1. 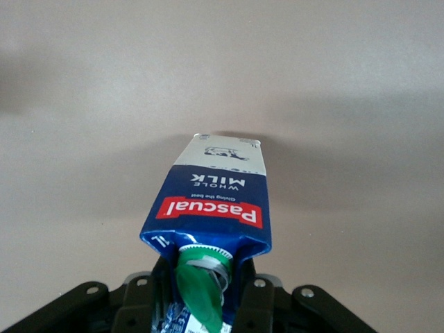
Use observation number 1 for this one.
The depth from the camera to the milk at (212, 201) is 6.1 in.
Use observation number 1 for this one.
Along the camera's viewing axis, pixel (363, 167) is 14.3 in out.
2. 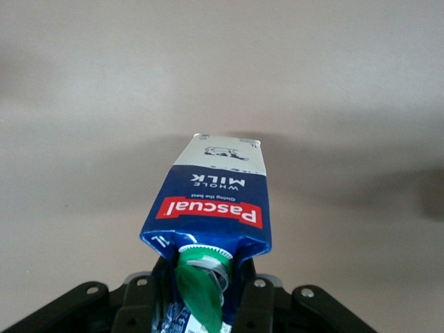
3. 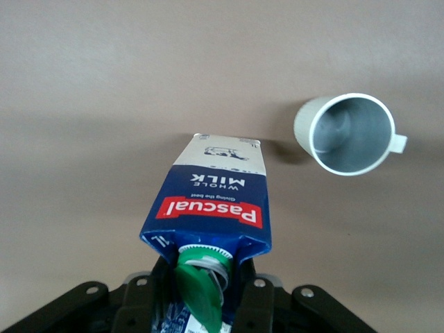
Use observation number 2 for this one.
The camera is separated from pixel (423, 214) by 16.6 in.
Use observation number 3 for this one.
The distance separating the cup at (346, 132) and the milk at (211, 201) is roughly 10.5 in.
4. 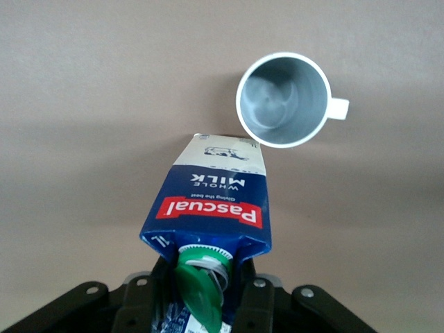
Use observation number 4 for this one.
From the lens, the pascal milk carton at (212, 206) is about 5.8 in away.
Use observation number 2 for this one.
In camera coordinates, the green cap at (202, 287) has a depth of 4.8 in.
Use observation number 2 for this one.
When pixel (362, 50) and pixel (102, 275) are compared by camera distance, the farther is pixel (102, 275).
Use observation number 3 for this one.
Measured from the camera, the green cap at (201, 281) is 4.9 in away.
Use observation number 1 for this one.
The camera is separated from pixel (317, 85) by 13.3 in.
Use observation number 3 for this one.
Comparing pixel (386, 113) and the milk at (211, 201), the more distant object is pixel (386, 113).
